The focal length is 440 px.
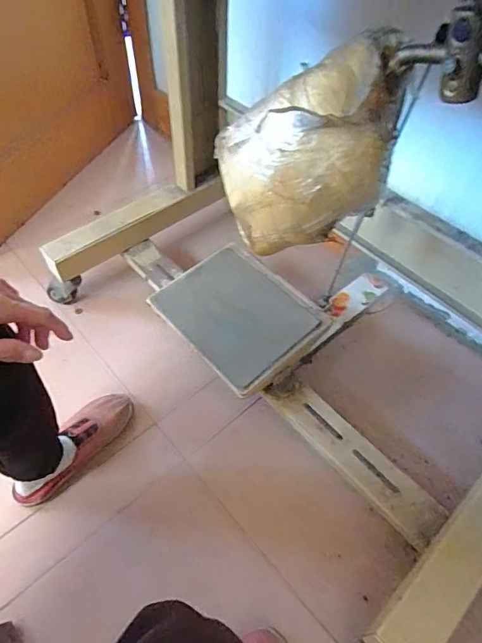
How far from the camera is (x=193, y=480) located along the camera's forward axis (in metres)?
0.73

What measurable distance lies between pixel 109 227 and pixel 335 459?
62.5 cm

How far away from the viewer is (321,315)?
78.0 centimetres

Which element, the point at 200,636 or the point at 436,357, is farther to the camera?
the point at 436,357

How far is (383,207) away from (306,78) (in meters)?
0.47

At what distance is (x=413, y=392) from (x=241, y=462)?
0.38 metres

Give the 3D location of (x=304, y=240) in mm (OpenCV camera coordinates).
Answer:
(53, -68, 366)

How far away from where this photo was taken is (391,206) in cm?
72.3

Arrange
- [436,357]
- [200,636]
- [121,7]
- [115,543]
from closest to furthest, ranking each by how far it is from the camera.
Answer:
[200,636] → [115,543] → [436,357] → [121,7]

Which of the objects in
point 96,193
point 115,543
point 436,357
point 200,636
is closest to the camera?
point 200,636

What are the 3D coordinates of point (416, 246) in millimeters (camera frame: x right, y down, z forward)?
(306, -131, 760)

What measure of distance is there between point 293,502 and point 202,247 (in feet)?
2.37

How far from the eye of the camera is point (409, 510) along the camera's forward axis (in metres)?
0.63

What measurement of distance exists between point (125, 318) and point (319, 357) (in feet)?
1.36

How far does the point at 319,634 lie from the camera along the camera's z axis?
1.983 ft

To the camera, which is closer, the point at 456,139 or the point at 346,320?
the point at 456,139

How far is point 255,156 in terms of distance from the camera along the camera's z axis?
1.043ft

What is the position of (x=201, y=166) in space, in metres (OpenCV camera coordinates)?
(-0.093, -0.363, 1.024)

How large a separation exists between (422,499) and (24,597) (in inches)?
23.18

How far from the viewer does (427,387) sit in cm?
87.9

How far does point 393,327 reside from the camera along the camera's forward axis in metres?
0.97

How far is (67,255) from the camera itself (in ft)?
2.78
